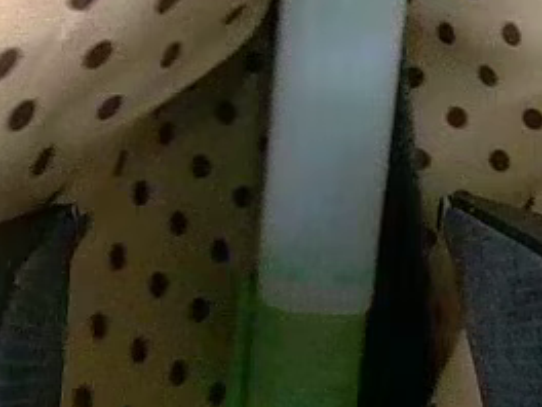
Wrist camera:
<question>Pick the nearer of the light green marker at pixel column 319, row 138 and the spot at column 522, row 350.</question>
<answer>the spot at column 522, row 350</answer>
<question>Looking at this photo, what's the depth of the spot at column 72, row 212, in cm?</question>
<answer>about 9.7 centimeters</answer>
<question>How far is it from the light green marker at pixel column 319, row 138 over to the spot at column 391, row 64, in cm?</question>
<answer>about 1.4 centimeters</answer>
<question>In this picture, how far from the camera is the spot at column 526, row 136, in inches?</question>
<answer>about 4.7 inches</answer>
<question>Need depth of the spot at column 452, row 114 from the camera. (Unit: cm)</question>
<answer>about 12.6 centimeters</answer>
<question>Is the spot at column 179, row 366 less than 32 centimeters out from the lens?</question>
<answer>yep</answer>
